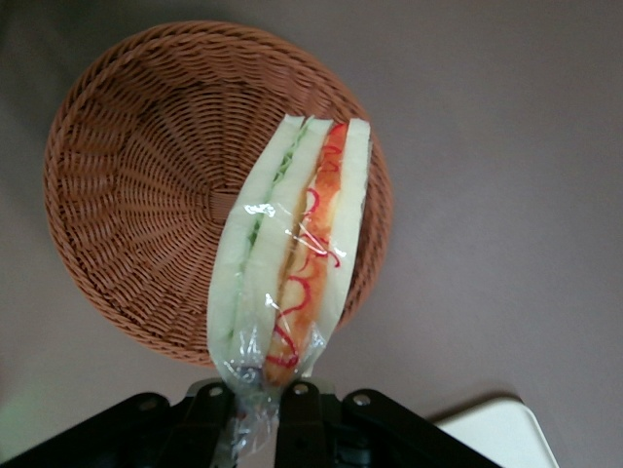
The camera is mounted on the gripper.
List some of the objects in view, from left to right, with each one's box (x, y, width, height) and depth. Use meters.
1. brown wicker basket: [45, 21, 347, 345]; 0.343 m
2. white plastic tray: [437, 398, 122, 70]; 0.411 m

